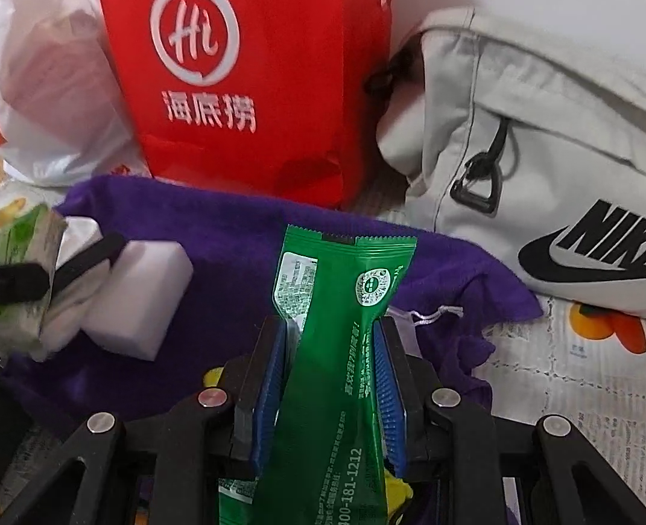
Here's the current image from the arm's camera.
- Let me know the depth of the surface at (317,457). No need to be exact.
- 9 centimetres
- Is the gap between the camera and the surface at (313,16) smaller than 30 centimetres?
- yes
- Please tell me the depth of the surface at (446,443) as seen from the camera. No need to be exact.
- 7 centimetres
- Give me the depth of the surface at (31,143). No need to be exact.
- 28 centimetres
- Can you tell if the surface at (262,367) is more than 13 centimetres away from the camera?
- no
